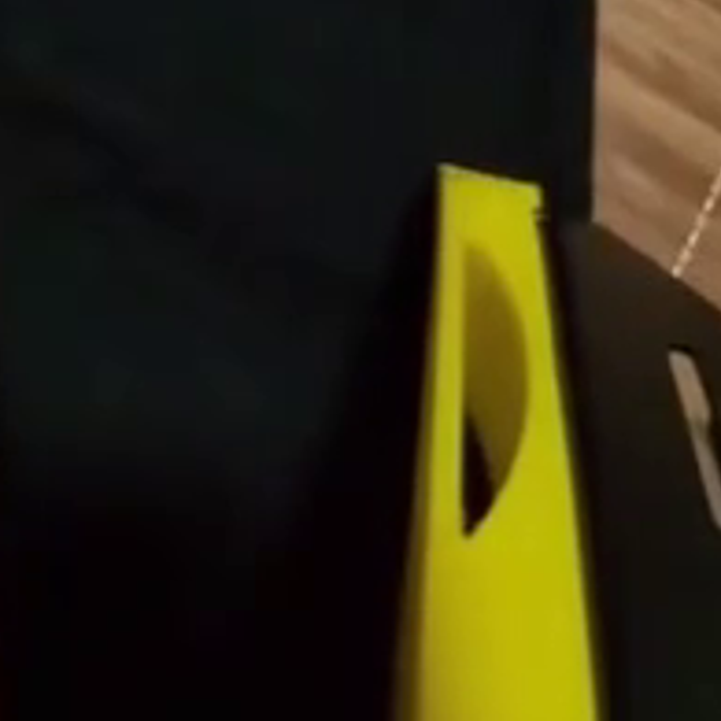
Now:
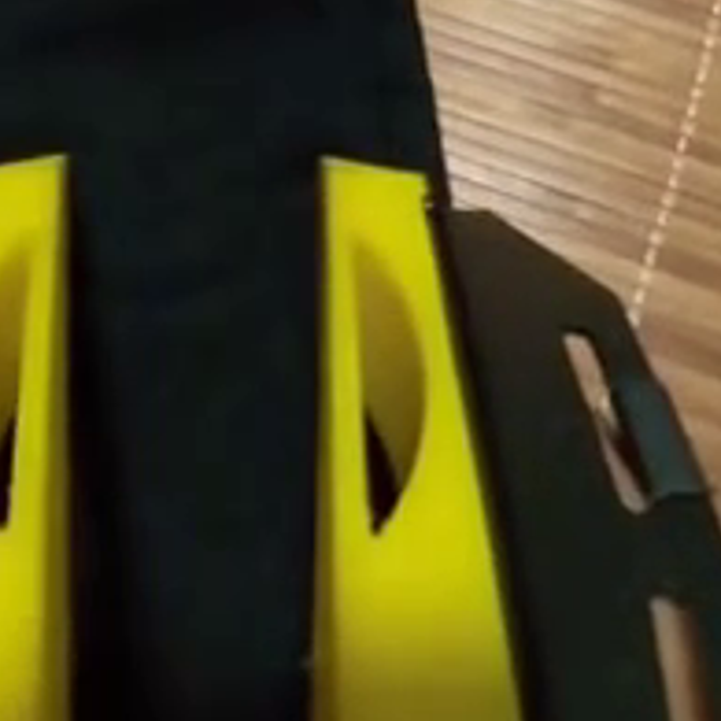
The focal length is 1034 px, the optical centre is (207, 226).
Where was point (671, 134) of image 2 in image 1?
out of view
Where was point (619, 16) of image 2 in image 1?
out of view
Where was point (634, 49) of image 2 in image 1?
out of view
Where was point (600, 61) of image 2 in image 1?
out of view
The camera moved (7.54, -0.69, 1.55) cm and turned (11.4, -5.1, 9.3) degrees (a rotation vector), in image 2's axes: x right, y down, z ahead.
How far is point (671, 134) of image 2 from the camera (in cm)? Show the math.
Match in image 1: out of view, so can't triangulate
Depth ≈ 32.1 cm
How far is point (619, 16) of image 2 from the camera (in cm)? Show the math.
Match in image 1: out of view, so can't triangulate
Depth ≈ 33.7 cm
